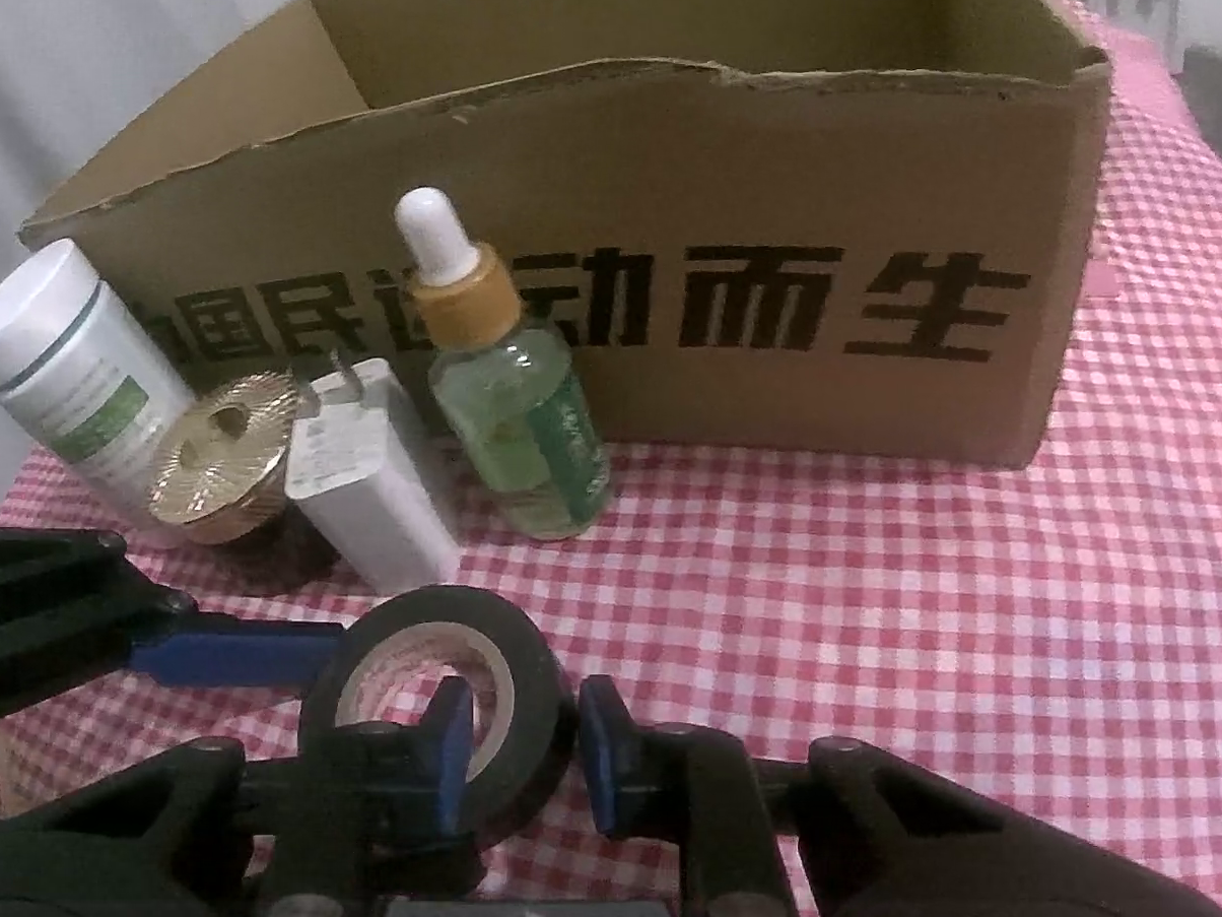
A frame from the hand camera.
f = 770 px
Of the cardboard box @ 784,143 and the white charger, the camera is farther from the white charger.
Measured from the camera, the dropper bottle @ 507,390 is 164 millimeters away.
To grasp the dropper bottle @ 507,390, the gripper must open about 31 millimeters.
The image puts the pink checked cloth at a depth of 138 millimeters.
